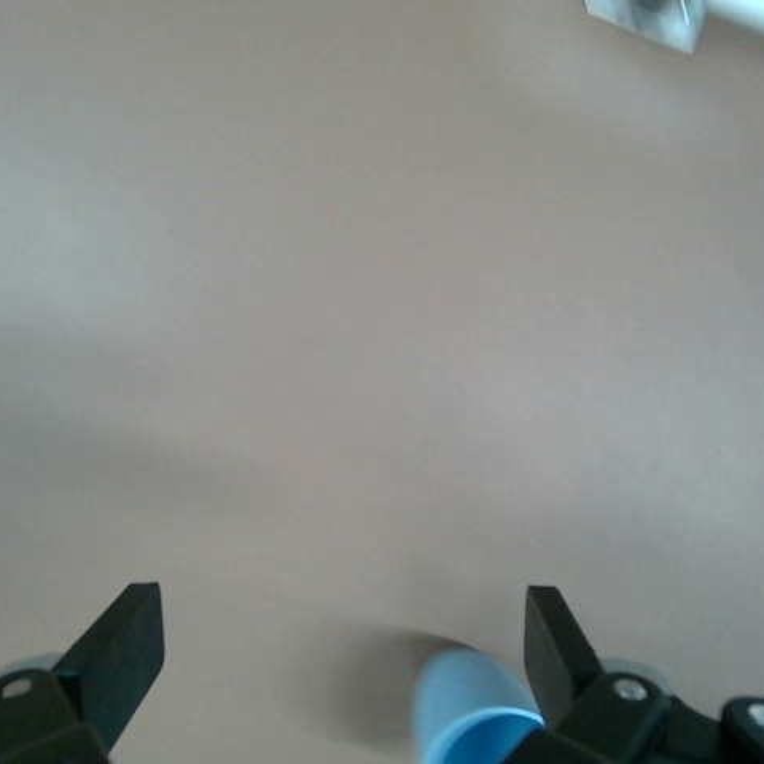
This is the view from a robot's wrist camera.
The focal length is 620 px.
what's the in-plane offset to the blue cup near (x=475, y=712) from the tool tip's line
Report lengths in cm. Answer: right: 5.5 cm / down: 10.7 cm
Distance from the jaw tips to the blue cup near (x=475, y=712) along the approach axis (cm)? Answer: ~12.6 cm
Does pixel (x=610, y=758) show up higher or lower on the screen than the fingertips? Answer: lower
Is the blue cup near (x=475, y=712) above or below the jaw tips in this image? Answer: below
